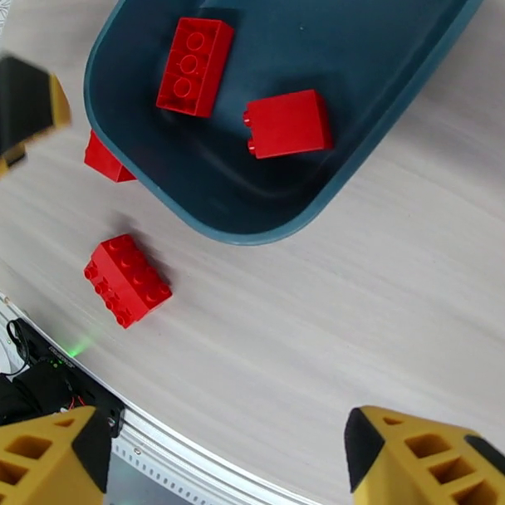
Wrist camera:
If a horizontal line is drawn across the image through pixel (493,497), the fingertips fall above it.
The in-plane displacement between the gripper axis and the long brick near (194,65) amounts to 3 centimetres to the left and 10 centimetres up.
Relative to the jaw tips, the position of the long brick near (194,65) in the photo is higher.
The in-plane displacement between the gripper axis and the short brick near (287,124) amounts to 3 centimetres to the right and 7 centimetres up.
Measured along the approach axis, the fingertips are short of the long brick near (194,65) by 17 centimetres.
